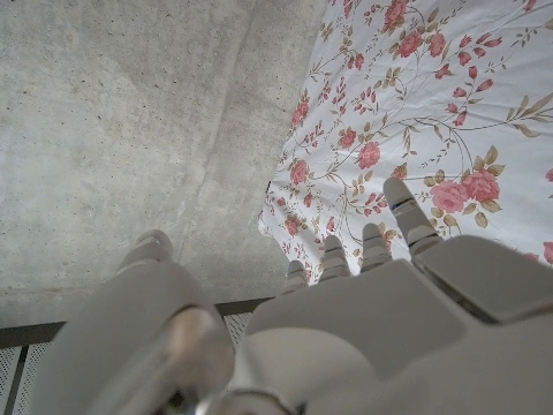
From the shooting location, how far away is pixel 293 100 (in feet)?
3.282

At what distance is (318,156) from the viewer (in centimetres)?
75.8

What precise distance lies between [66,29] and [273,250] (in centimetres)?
105.9

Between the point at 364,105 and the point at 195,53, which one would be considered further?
the point at 195,53

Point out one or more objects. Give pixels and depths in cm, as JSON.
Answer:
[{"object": "floral backdrop", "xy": [508, 105], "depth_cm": 39.8}]

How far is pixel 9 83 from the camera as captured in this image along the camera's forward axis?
0.644m

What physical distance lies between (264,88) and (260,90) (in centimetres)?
1.5

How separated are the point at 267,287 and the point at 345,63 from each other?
3.713ft

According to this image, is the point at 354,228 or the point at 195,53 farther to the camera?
the point at 195,53

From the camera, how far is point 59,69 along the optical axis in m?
0.672

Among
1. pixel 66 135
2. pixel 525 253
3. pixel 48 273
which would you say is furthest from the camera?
pixel 48 273

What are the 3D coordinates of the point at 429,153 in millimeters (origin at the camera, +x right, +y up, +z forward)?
(289, 93, 486)

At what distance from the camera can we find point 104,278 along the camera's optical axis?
3.282ft

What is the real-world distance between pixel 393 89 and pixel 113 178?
85.5cm

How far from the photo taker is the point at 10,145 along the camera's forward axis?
27.46 inches

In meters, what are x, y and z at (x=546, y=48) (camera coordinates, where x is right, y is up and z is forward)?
(0.389, 0.209, 0.374)

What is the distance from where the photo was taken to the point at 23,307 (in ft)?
2.992

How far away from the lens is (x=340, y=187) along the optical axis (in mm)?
657
